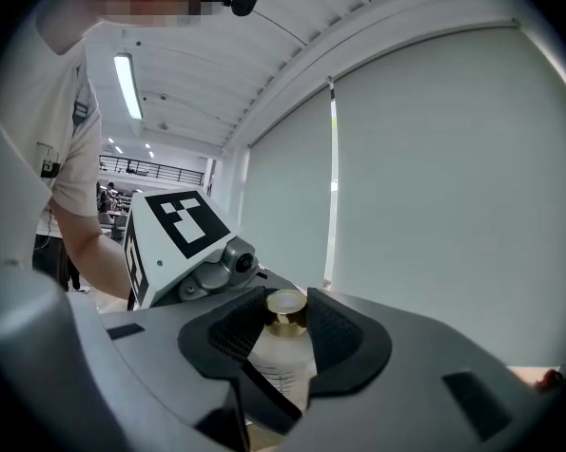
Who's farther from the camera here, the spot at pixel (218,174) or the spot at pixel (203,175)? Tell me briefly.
The spot at pixel (203,175), by depth.
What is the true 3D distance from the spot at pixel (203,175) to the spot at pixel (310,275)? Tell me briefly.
834.1 cm
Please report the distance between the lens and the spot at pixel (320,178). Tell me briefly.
The spot at pixel (320,178) sits about 104.1 cm away.
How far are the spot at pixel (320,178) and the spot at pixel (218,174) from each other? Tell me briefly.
The distance is about 330.4 cm.
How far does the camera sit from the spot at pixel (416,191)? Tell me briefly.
Roughly 53.9 cm from the viewpoint.
